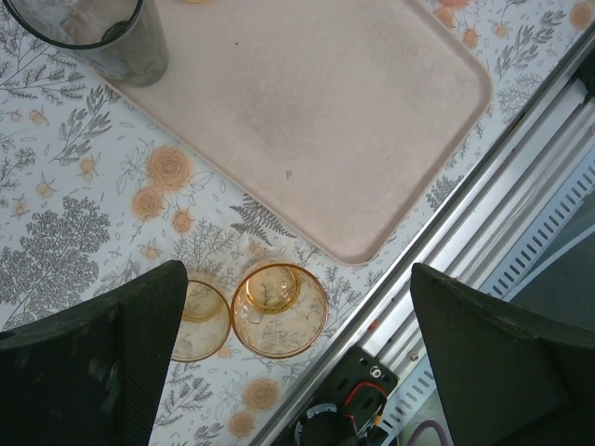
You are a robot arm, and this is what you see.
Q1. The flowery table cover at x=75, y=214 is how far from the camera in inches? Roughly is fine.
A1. 14 in

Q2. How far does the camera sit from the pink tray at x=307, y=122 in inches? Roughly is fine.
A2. 15 in

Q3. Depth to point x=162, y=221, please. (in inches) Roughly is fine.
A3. 15 in

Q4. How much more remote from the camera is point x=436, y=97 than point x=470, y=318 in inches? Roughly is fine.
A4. 12 in

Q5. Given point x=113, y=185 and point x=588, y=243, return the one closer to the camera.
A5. point x=113, y=185

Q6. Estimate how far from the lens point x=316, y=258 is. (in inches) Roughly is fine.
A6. 16 in

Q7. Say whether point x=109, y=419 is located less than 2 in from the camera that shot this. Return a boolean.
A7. false

